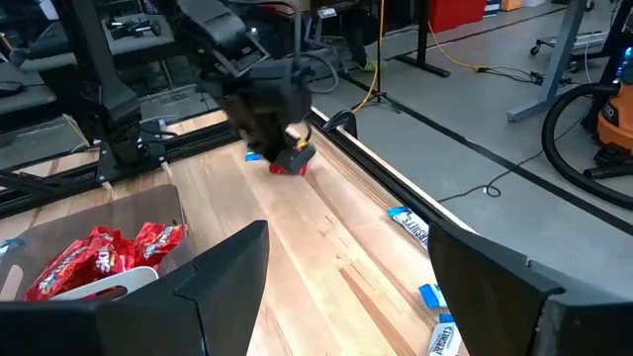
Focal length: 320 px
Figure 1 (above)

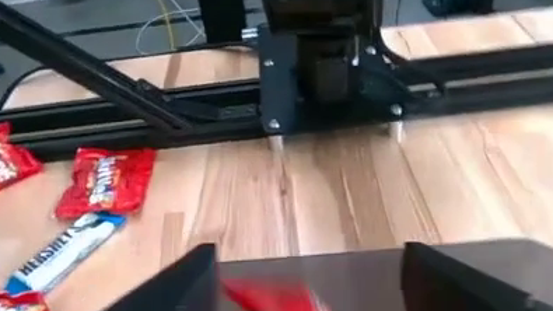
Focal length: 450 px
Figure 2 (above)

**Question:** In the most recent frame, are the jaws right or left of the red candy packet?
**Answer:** right

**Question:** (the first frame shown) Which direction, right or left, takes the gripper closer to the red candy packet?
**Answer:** left

